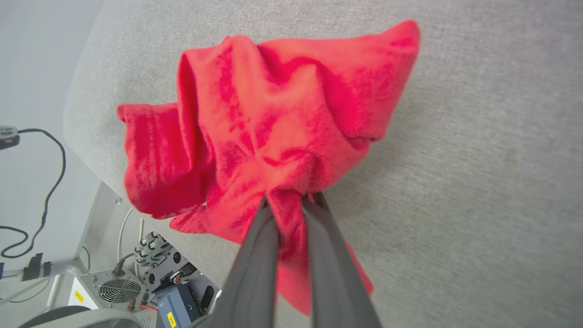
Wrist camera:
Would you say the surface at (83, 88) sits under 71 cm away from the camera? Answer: Yes.
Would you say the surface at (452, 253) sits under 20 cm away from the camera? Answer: Yes.
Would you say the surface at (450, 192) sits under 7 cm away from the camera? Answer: No.
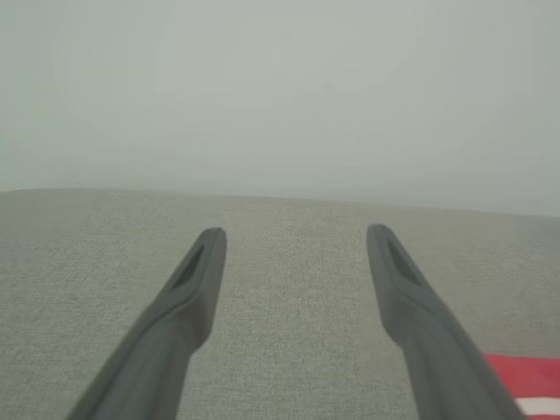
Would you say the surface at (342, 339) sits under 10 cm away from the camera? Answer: No.
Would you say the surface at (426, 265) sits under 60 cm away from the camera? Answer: Yes.
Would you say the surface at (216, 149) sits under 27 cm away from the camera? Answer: No.
